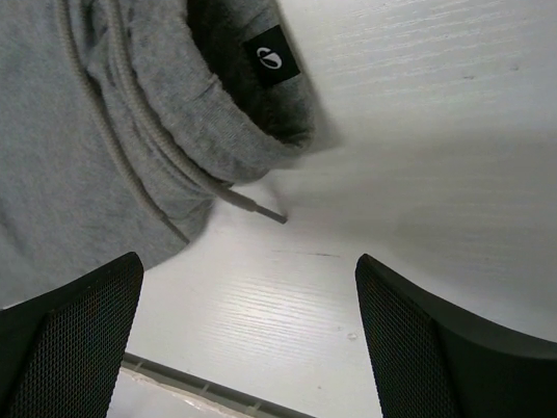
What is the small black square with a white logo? A fabric label
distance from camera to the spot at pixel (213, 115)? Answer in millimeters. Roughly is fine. 132
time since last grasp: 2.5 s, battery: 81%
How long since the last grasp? 2.5 s
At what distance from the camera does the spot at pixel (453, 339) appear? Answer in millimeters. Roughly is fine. 75
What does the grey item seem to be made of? It seems to be made of soft fabric.
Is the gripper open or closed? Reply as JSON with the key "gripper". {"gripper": "open"}
